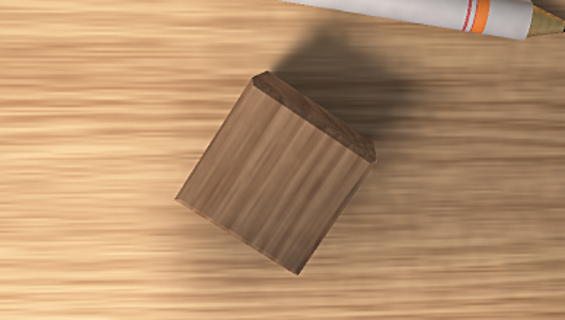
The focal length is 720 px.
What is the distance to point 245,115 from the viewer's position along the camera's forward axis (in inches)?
5.96

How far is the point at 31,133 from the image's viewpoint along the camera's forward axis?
18.9cm

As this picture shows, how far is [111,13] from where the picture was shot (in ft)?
0.60

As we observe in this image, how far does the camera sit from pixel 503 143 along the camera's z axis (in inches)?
7.01

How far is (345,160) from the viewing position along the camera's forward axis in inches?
5.95

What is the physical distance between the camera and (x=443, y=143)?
0.18 metres

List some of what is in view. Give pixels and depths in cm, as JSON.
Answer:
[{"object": "block", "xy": [278, 172], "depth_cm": 15.3}]

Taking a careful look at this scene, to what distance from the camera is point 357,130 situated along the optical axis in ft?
0.59

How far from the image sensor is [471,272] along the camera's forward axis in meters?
0.18
